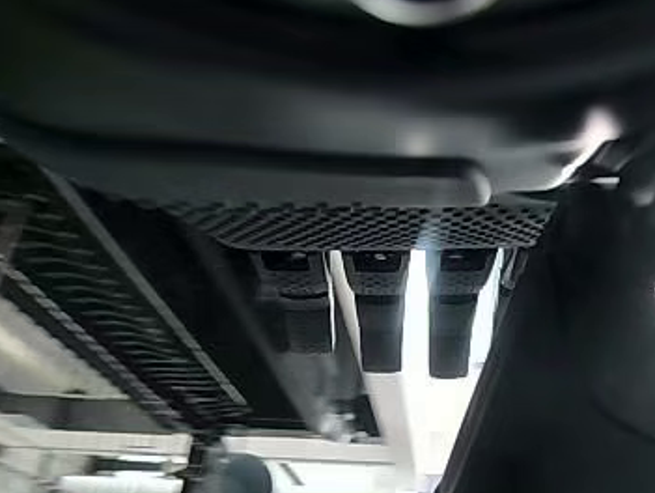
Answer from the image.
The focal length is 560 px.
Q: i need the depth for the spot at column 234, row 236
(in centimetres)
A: Approximately 11.2 centimetres.
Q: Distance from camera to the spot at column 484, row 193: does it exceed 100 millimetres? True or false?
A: False.
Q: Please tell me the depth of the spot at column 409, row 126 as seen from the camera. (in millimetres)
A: Approximately 62 millimetres.
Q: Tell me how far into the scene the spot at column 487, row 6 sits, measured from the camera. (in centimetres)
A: Approximately 5.5 centimetres.
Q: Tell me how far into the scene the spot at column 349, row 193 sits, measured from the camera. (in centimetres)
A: Approximately 7.5 centimetres.
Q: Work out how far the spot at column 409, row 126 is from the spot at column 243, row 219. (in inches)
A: Approximately 2.0 inches.
